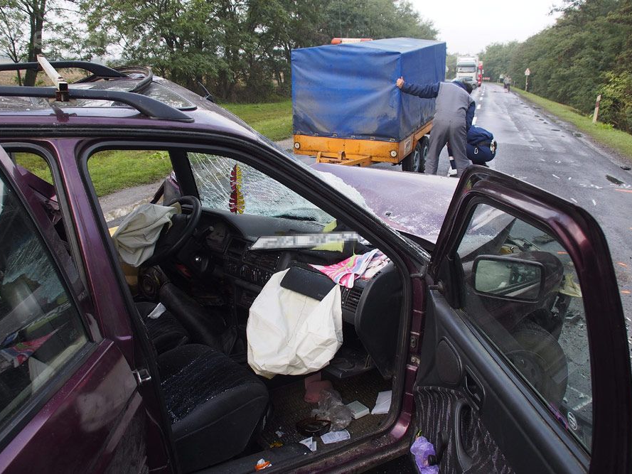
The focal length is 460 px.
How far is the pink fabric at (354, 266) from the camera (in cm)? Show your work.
Opposite edges: (310, 265), (390, 260)
True size ≈ 40.1 cm
Apparent size = √((390 − 310)² + (265 − 260)²) = 80 px
Depth = focal length × true size / apparent size = 460 × 40.1 / 80 = 230.6 cm
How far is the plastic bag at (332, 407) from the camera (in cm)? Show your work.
Opposite edges: (319, 399), (350, 423)
True size ≈ 20.9 cm
Apparent size = √((350 − 319)² + (423 − 399)²) = 39 px
Depth = focal length × true size / apparent size = 460 × 20.9 / 39 = 246.5 cm
